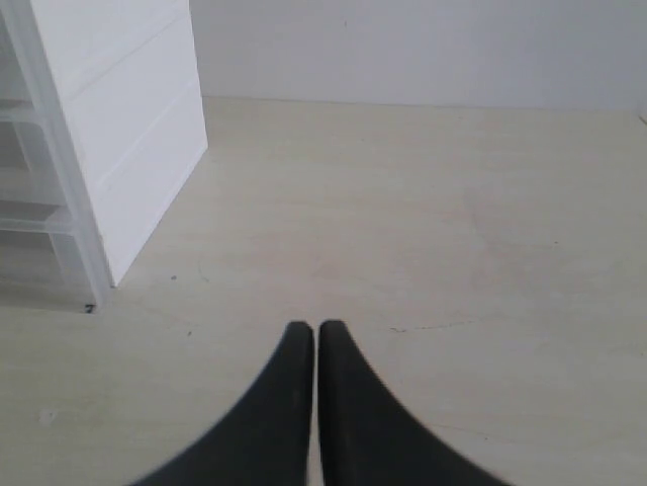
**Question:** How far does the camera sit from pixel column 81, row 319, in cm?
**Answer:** 34 cm

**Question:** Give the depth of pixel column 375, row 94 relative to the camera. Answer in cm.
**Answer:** 66 cm

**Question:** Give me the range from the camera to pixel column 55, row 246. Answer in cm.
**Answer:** 33 cm

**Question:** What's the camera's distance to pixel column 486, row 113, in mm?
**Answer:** 644 mm

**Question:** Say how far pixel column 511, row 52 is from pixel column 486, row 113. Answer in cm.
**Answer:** 8 cm

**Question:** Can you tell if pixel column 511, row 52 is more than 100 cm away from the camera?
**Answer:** no

